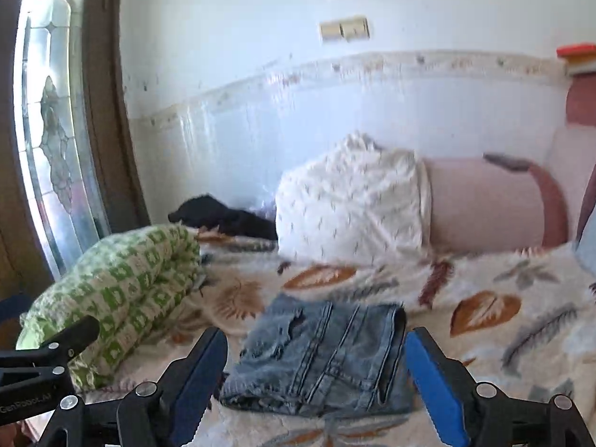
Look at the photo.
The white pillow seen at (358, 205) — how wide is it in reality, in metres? Approx. 0.415 m
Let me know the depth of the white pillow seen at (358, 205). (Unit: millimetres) Approx. 681 mm
